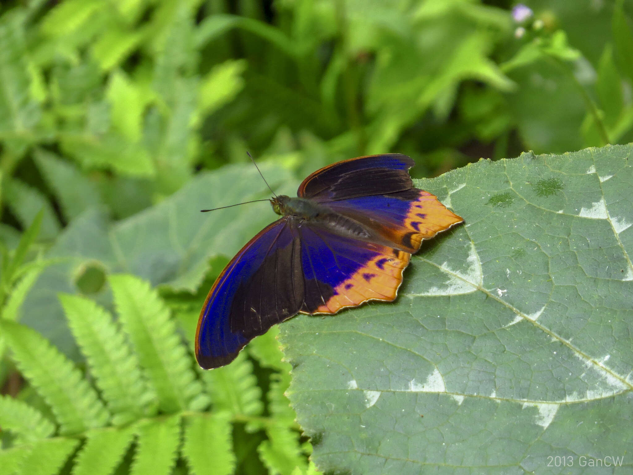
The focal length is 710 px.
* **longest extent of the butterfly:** 6.5 cm.
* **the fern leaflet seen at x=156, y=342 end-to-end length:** 4.1 cm.
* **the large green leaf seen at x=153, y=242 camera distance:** 25.5 cm.
